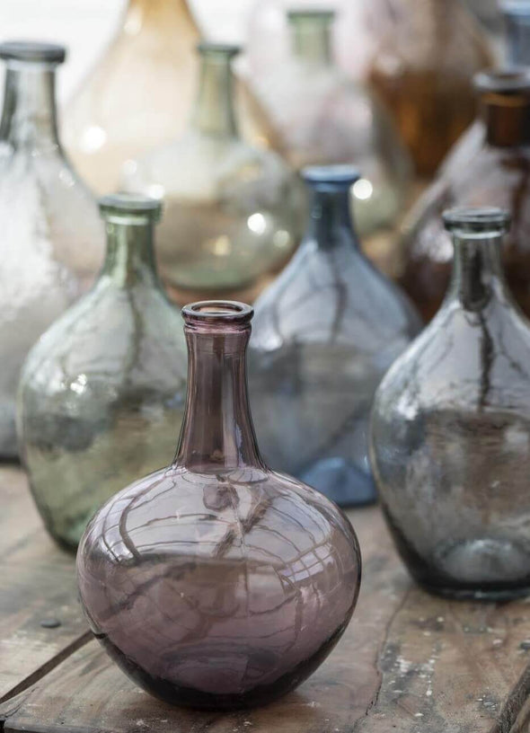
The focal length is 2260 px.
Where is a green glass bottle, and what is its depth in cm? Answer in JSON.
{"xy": [103, 381], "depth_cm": 155.2}
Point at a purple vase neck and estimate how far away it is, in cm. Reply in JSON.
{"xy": [216, 391], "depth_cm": 135.0}
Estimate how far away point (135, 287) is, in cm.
156.9
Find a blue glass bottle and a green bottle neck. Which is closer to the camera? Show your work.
Blue glass bottle: pixel (325, 349), depth ≈ 169.1 cm
Green bottle neck: pixel (216, 96), depth ≈ 190.4 cm
Compare the depths: 169.1 < 190.4
Closer: blue glass bottle
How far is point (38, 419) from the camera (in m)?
1.573
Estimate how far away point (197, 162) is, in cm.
191.5
